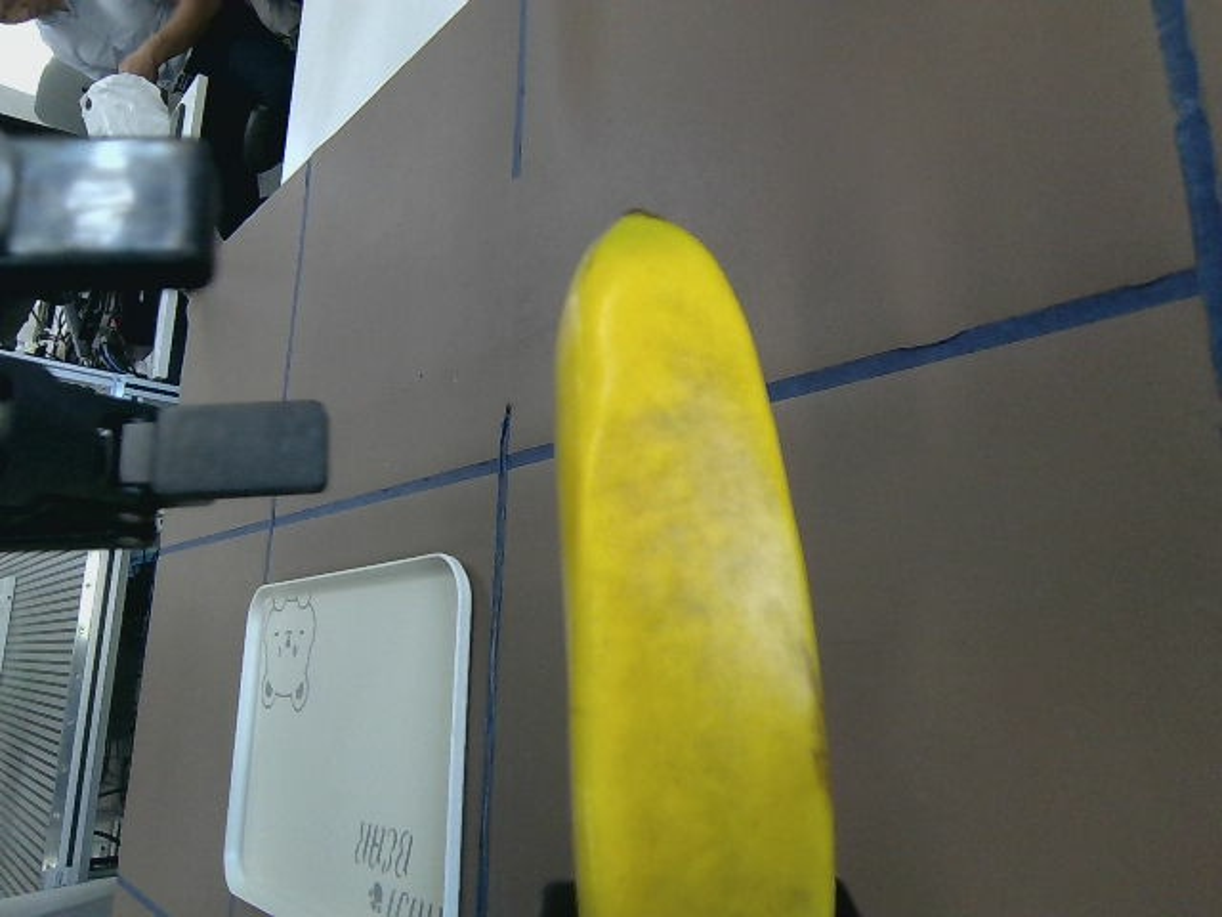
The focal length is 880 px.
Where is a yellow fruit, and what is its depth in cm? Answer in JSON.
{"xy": [701, 797], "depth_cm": 10.7}
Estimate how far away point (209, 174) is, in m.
0.19
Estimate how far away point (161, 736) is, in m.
1.02
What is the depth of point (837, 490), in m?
0.38
